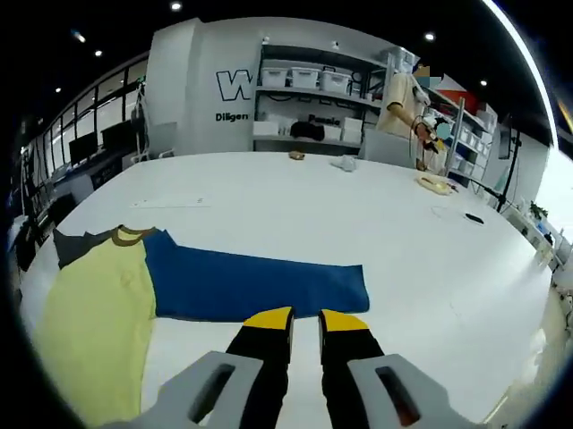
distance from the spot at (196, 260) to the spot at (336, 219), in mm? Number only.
304

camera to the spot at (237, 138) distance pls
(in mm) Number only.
2289

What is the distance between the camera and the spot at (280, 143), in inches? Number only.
88.7

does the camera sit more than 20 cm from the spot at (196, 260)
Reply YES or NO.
YES

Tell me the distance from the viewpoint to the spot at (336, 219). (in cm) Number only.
42.7

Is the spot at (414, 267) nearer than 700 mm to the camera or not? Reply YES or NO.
YES

